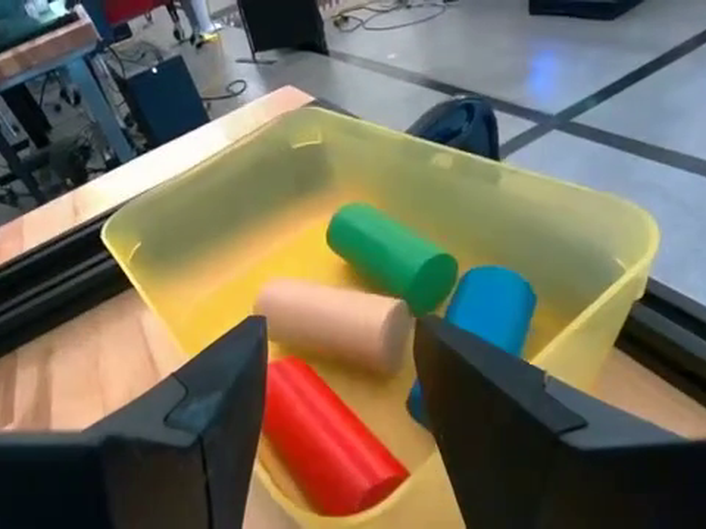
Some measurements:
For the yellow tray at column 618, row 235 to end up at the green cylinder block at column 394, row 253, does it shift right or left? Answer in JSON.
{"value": "left"}

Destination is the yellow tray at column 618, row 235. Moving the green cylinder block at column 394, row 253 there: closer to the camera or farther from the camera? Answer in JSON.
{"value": "closer"}

